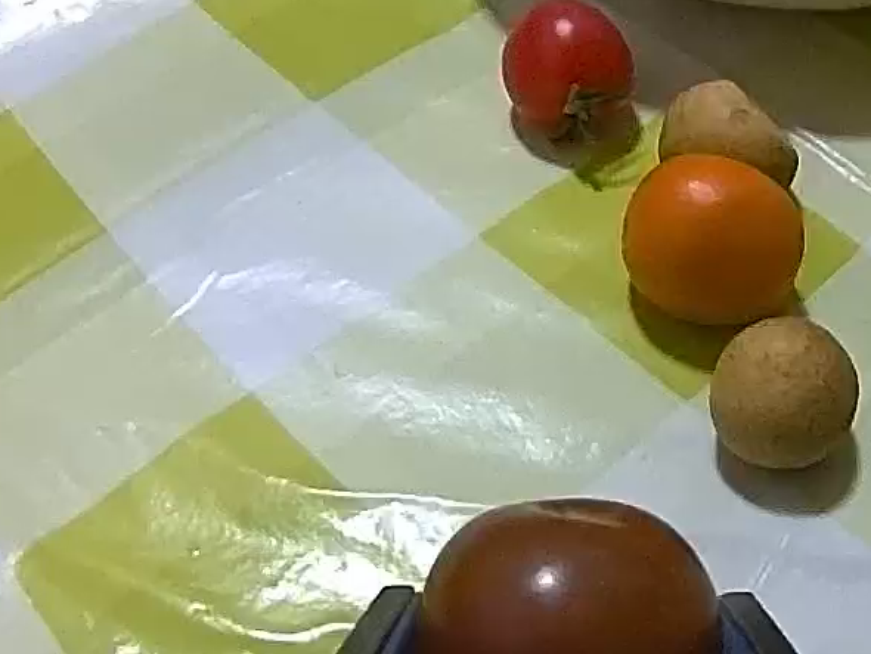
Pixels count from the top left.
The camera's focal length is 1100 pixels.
range to the tomato at (569, 58): 226 millimetres
the tomato at (569, 58) - width: 28 millimetres
